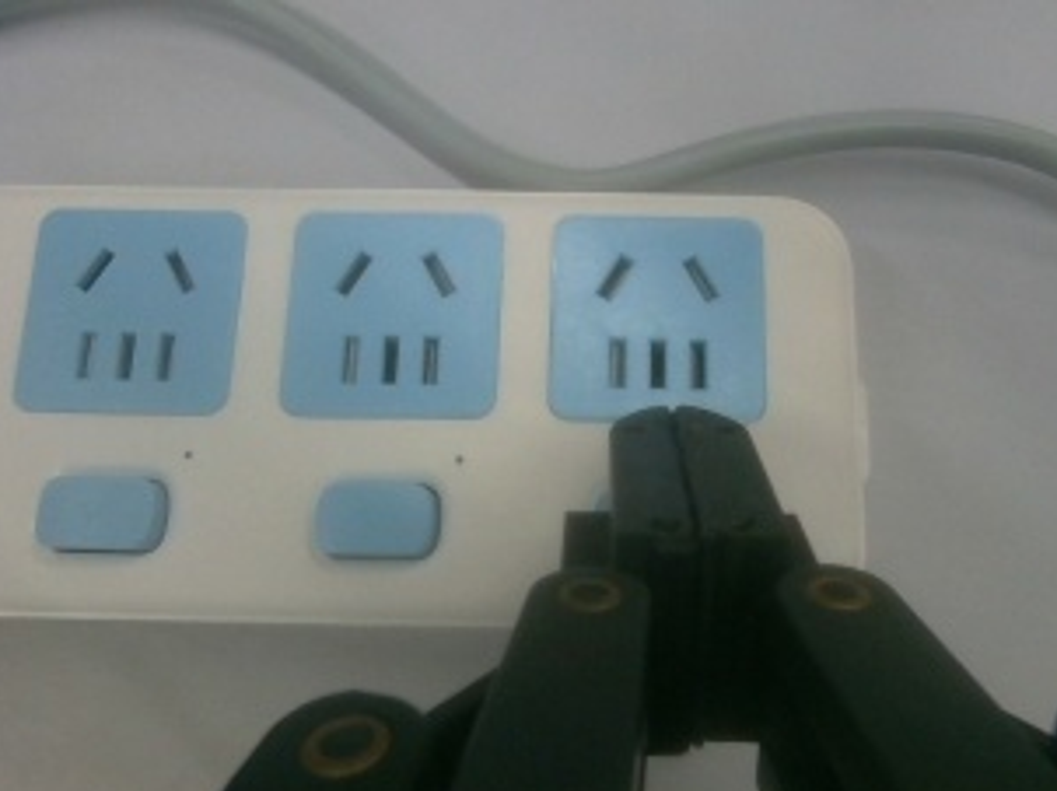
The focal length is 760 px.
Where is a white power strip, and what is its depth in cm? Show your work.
Location: (302, 449)
Edge pixels: (365, 194), (365, 621)
Apparent size = 621 - 194 = 427 px
Physical size ≈ 6.9 cm
Depth = focal length · physical size / apparent size = 760 · 6.9 / 427 = 12.3 cm
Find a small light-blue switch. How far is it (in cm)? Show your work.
Location: (103, 512)
Edge pixels: (40, 514), (166, 514)
Apparent size = 166 - 40 = 126 px
Physical size ≈ 1.9 cm
Depth = focal length · physical size / apparent size = 760 · 1.9 / 126 = 11.5 cm
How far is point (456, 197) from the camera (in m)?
0.127
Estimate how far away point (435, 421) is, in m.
0.120
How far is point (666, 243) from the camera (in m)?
0.127
